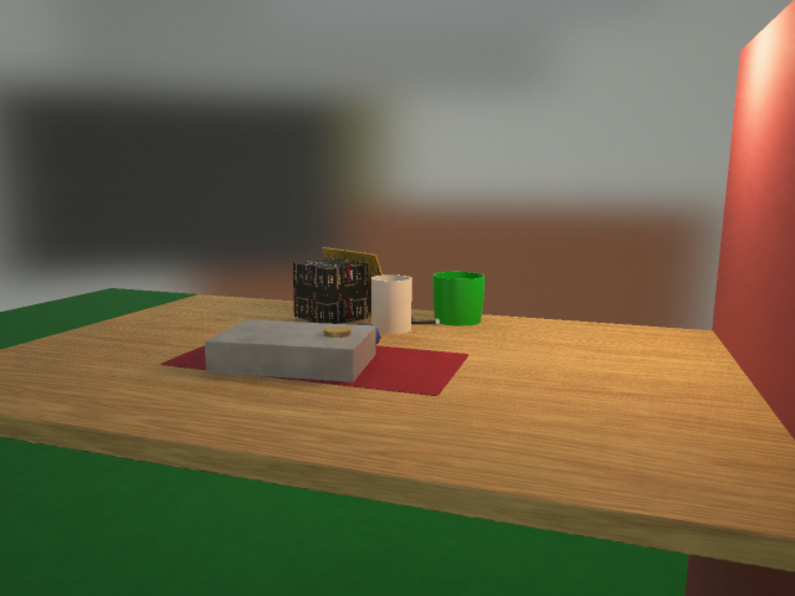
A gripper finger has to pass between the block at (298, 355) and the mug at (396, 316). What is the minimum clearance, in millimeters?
approximately 136 millimeters
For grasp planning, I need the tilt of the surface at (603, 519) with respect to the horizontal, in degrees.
approximately 90 degrees
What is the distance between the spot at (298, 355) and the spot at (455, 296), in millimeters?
approximately 406 millimeters
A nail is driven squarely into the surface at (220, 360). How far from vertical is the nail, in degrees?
approximately 90 degrees
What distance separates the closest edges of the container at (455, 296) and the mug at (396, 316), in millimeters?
approximately 64 millimeters
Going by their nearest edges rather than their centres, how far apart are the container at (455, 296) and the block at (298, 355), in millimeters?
approximately 241 millimeters
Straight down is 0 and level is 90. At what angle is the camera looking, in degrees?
approximately 79 degrees
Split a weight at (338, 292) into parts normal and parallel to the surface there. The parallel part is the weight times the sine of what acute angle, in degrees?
approximately 90 degrees
